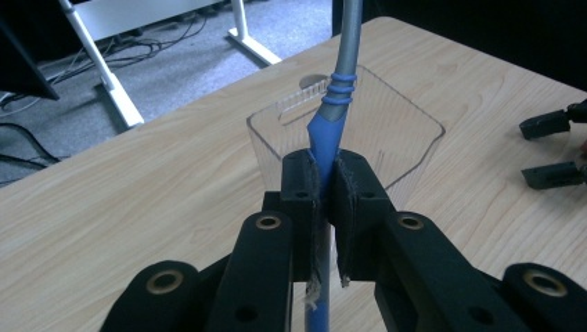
> Where along the depth axis is point (115,26), counting from the camera (centimetres)?
136 centimetres
> At which pixel can you see a blue handle, and how far away, in centimetres?
(326,132), 10 centimetres
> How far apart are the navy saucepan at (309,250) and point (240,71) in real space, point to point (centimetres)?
This photo doesn't show any navy saucepan.
> distance from camera to point (198,60) (centimetres)?
167 centimetres
> Give a pixel on the container, and its distance along the optical axis in centimetres.
(407,132), 24 centimetres
